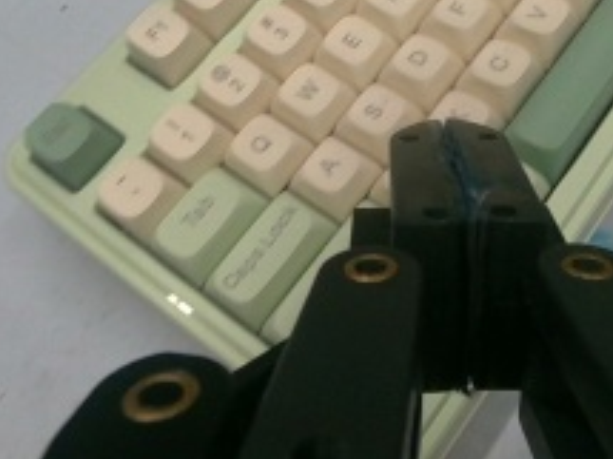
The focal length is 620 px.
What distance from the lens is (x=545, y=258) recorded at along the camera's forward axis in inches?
3.03

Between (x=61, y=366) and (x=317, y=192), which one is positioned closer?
(x=317, y=192)

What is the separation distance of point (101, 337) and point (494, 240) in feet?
0.46

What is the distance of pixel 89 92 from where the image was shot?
0.613 feet

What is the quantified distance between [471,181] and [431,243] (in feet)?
0.05

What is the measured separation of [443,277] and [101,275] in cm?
14.0

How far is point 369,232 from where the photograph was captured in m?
0.10

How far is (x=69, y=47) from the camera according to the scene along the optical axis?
0.24 meters

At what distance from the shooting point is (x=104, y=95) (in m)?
0.18

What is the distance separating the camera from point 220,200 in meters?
0.16

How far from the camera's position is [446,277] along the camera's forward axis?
0.09m

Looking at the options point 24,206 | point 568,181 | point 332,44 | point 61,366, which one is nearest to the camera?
point 568,181

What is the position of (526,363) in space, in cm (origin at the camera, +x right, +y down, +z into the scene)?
(3.1, 1.9, 8.4)

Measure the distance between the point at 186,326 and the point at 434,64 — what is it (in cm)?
9.1

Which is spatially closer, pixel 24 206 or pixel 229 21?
pixel 229 21

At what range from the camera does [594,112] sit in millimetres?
145

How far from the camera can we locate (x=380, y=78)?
163mm

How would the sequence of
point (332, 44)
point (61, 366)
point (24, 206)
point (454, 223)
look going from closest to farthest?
point (454, 223)
point (332, 44)
point (61, 366)
point (24, 206)

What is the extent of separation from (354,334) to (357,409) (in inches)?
0.43

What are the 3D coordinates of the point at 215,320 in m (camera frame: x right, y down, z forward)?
(-0.021, 0.022, 0.154)

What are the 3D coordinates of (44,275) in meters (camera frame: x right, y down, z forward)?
(-0.079, 0.014, 0.205)

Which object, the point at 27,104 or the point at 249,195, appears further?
the point at 27,104

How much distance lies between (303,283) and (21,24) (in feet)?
0.58
